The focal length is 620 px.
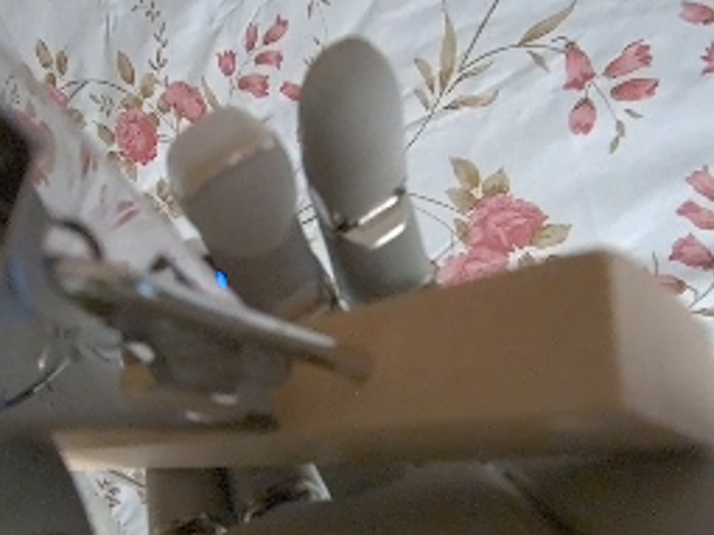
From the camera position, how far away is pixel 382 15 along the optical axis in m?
0.504

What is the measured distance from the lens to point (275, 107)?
54.8 cm

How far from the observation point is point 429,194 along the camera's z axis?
1.779 ft

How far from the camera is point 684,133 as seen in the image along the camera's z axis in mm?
486

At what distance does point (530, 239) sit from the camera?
0.535m

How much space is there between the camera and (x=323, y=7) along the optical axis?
511mm

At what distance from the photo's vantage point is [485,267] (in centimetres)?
55.1

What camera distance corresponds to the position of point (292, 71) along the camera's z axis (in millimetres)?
534

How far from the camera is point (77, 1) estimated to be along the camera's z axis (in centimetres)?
55.6
